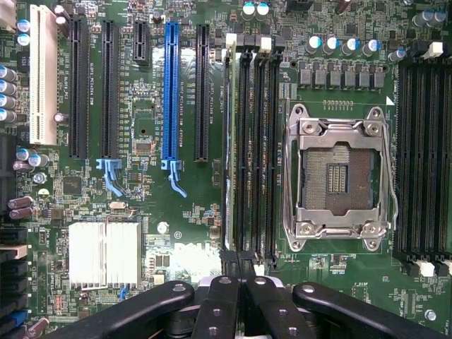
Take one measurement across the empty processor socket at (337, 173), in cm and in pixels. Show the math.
Actual size ≈ 8.3 cm
Edge pixels: (335, 238), (339, 119)
Size in pixels = √((339 − 335)² + (238 − 119)²) = 119 px
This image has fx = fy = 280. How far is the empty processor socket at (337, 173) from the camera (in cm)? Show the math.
Distance = focal length × actual size / size in pixels = 280 × 8.3 / 119 = 19.5 cm
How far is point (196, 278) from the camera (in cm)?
19.4
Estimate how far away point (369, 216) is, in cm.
19.4
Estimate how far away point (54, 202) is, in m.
0.19
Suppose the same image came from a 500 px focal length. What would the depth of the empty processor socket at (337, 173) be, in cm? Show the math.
Distance = focal length × actual size / size in pixels = 500 × 8.3 / 119 = 34.9 cm
